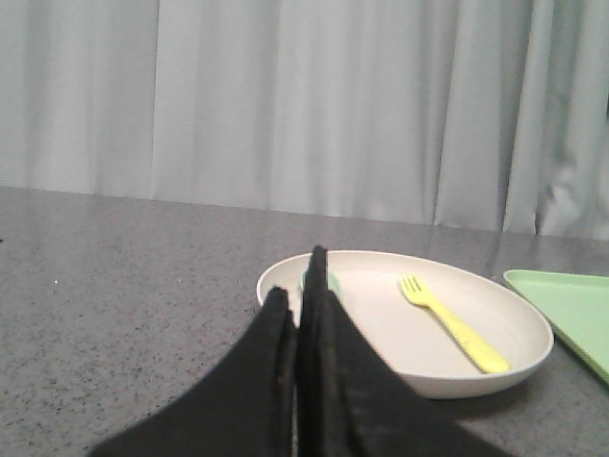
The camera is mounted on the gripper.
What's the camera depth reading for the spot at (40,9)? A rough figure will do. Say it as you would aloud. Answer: seventy-one centimetres
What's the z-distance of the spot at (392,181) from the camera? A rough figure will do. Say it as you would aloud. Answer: seventy-eight centimetres
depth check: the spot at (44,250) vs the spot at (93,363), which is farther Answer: the spot at (44,250)
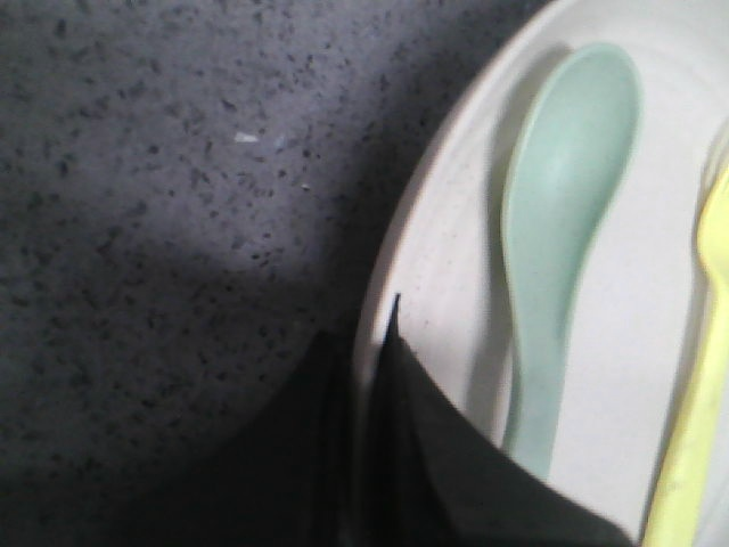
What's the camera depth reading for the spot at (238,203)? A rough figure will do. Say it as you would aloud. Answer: thirteen centimetres
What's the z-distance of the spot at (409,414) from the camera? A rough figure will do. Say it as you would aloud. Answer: nine centimetres
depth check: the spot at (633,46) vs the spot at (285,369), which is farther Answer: the spot at (633,46)
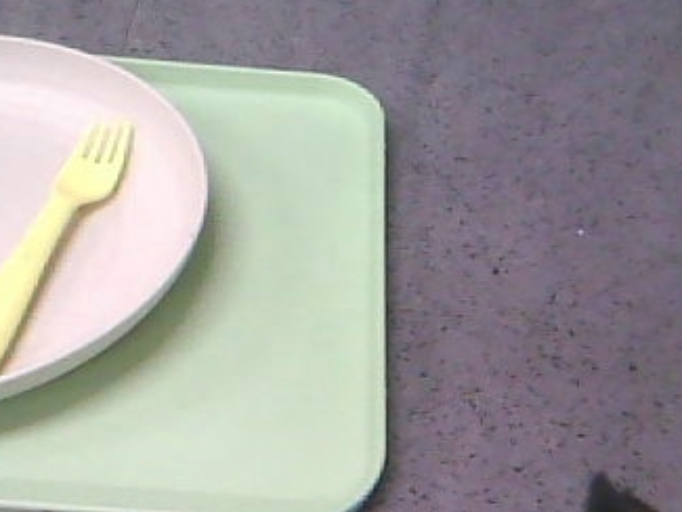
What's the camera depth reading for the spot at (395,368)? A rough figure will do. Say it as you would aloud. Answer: thirty-nine centimetres
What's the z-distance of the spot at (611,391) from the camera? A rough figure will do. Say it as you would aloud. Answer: forty centimetres
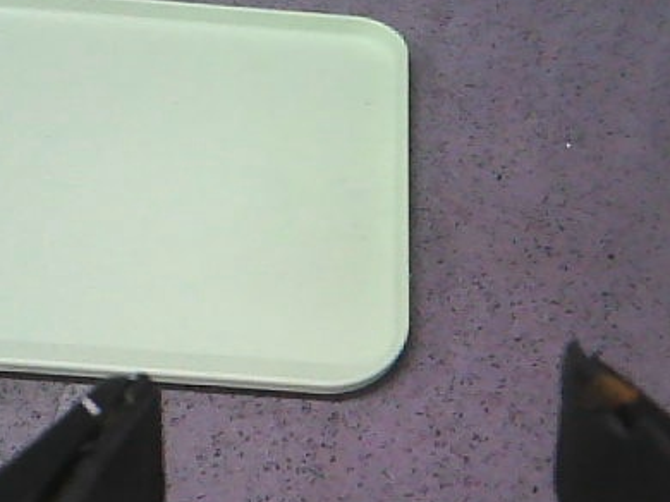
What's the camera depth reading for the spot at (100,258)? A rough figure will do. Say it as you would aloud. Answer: thirty-eight centimetres
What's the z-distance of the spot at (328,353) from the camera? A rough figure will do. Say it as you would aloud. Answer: thirty-five centimetres
